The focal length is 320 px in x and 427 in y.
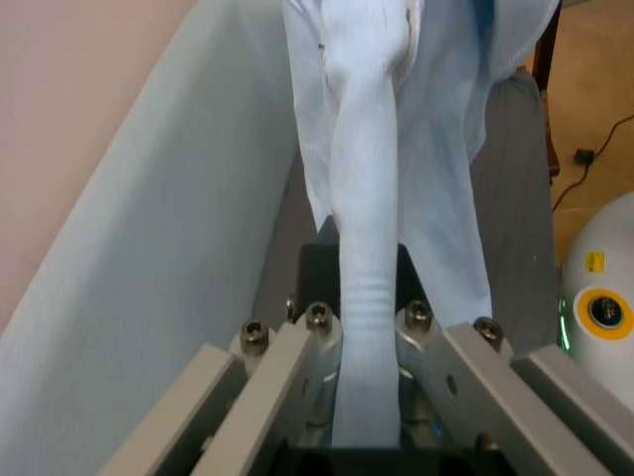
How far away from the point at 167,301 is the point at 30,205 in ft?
0.787

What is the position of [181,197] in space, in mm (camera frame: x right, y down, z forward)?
(-260, -62, 636)

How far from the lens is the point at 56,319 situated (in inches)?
18.21

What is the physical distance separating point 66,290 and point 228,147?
0.385 m

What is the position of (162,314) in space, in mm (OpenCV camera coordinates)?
(-275, 103, 587)

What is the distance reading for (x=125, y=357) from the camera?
525 mm

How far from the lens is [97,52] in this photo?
1.993ft

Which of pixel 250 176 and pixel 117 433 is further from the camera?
pixel 250 176

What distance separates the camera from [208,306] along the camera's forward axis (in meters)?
0.678

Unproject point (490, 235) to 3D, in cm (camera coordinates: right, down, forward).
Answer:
(33.1, -0.6, 59.5)

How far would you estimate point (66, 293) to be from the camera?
478mm

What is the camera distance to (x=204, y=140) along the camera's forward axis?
69.1 cm

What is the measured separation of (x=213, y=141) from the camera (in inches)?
28.02

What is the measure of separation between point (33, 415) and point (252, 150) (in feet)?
1.846

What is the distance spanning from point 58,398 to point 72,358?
41 mm

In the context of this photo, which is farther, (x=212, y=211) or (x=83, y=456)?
(x=212, y=211)

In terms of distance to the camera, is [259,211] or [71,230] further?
[259,211]

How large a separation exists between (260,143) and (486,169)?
0.529 metres

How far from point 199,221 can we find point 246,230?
138mm

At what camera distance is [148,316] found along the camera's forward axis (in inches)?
22.15

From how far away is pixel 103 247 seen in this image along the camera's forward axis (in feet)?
1.721
